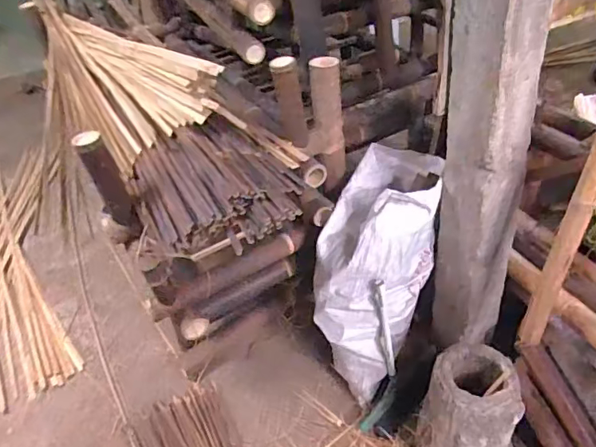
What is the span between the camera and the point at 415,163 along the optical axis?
1.548 metres

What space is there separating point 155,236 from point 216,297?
496mm

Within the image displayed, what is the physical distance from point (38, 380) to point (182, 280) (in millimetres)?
790

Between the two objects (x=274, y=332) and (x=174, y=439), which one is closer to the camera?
(x=174, y=439)

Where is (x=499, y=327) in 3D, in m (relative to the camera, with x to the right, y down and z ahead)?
(0.648, 0.334, 1.625)

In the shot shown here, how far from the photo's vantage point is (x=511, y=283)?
1.541 m

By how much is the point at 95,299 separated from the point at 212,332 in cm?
63.1

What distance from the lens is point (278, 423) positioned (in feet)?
5.452

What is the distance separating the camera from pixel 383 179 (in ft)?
5.202

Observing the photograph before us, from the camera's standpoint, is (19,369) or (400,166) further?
(19,369)

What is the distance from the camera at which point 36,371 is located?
194.2 cm

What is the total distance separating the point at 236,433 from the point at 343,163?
93.4 centimetres

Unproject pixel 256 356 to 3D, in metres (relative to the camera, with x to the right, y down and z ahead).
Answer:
(-0.150, 0.483, 1.872)

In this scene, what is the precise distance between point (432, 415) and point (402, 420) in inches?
9.69

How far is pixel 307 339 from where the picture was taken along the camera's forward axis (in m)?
1.887

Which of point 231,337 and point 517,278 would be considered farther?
point 231,337

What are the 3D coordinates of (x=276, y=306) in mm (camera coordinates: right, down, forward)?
(-81, 314, 1955)

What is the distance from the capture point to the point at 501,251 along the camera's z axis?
1.437m

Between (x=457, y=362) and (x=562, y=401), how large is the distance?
1.042 ft

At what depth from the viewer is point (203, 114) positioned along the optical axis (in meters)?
1.428

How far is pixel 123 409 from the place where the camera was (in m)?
1.776

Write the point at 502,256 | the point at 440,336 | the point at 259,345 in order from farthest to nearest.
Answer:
the point at 259,345, the point at 440,336, the point at 502,256

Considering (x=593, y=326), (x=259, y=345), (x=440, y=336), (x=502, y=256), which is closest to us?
(x=593, y=326)
